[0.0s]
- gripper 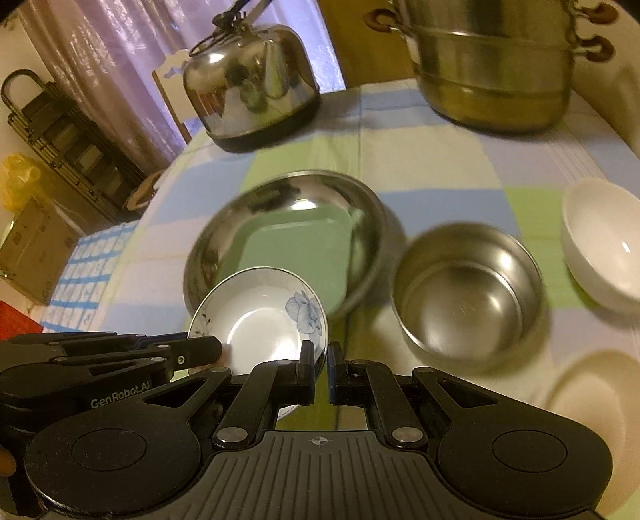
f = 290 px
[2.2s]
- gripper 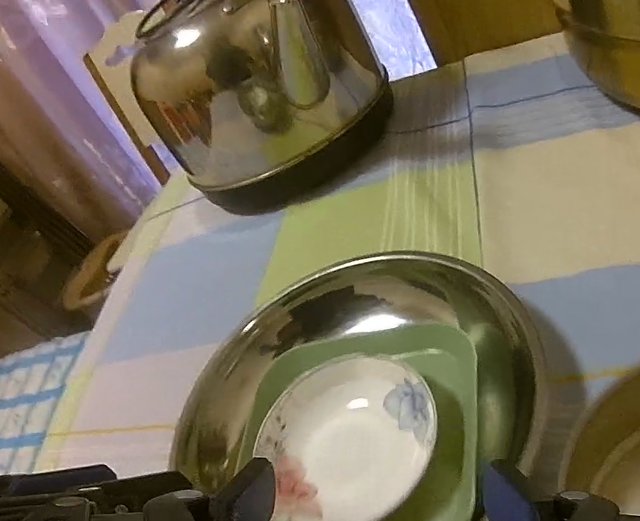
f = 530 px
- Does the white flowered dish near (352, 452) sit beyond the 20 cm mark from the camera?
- Yes.
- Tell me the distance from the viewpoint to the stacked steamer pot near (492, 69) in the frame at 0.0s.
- 24.1 cm.
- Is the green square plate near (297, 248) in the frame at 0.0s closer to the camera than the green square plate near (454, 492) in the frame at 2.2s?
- No.
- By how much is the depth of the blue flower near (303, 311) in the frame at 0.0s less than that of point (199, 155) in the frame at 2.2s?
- 32.3 cm.
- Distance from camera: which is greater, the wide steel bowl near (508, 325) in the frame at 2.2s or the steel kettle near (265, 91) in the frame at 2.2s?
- The steel kettle.
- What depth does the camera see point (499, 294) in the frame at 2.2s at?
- 26.1 cm.
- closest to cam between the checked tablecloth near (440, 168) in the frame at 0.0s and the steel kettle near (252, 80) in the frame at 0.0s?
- The checked tablecloth.
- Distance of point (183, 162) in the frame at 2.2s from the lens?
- 51.4 cm.
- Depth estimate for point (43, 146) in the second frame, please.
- 185.7 cm.
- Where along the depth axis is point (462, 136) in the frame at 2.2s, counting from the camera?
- 44.5 cm.
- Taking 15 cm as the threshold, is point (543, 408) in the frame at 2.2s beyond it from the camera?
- Yes.
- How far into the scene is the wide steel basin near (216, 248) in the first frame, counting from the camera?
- 32.2 cm.
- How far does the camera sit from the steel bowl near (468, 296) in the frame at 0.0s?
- 22.4 cm.
